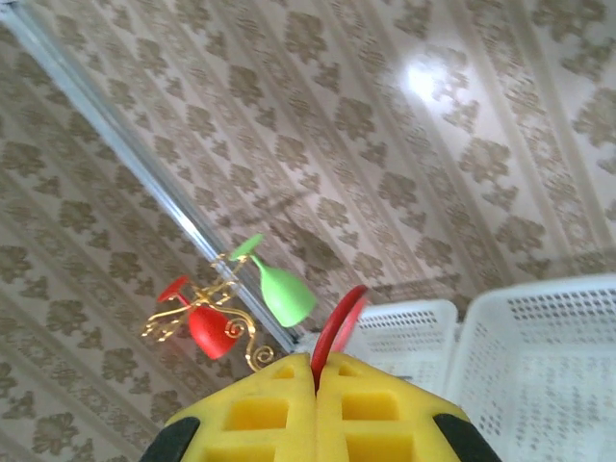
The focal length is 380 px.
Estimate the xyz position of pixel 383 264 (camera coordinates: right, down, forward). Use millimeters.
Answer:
(140, 65, 727)

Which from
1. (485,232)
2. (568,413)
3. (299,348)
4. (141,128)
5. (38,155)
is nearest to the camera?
(568,413)

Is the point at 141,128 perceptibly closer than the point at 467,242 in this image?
No

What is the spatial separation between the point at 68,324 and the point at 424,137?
27.49 inches

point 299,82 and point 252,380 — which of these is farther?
point 299,82

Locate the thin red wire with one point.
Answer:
(332, 332)

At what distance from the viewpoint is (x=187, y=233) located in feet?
2.925

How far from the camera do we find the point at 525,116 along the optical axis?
46.1 centimetres

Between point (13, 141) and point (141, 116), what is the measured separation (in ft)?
0.743

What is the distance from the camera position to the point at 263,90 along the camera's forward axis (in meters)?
0.608

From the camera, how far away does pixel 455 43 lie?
17.55 inches

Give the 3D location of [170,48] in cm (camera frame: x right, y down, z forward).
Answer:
(-23.9, -31.0, 63.5)

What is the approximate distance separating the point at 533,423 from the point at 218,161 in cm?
67.5

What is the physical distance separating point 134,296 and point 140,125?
361mm

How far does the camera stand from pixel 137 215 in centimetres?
82.1

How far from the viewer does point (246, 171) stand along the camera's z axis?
2.419 ft

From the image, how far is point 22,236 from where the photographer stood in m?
0.665

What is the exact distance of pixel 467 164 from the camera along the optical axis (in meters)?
0.531
